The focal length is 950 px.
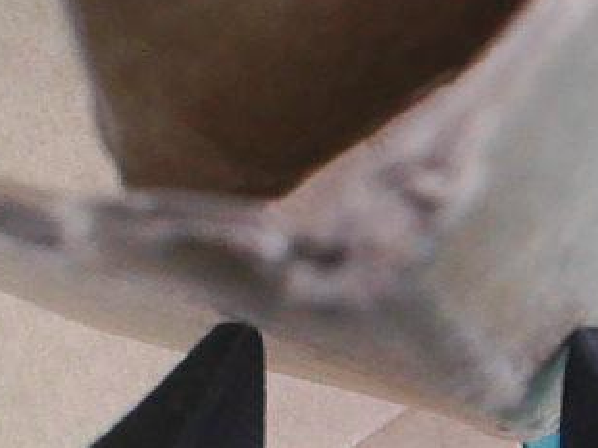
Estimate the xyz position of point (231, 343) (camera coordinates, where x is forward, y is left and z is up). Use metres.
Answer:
(0.112, 0.008, -0.014)

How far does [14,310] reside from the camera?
299 mm

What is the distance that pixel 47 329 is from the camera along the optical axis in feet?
0.961

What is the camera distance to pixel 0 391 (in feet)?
0.978

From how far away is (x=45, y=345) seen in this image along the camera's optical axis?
0.293 metres

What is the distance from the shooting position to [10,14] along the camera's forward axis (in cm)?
31.7

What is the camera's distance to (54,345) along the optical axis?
0.291 meters

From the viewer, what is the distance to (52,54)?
30.7cm

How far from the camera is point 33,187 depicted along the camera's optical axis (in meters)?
0.302

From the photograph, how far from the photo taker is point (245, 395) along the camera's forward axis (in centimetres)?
11.1
